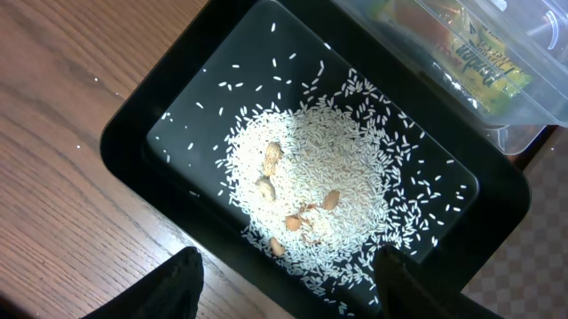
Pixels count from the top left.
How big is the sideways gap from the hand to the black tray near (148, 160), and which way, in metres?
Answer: The off-center distance of the black tray near (148, 160) from the gripper centerline is 0.112 m to the left.
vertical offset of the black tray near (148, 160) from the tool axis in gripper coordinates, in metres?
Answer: For the arm to point straight at the black tray near (148, 160), its up/down shift in the tool frame is 0.031 m down.
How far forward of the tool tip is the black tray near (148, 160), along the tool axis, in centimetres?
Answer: In the pointing direction, the distance still to close between the jaws and the black tray near (148, 160) is 13.9 cm.
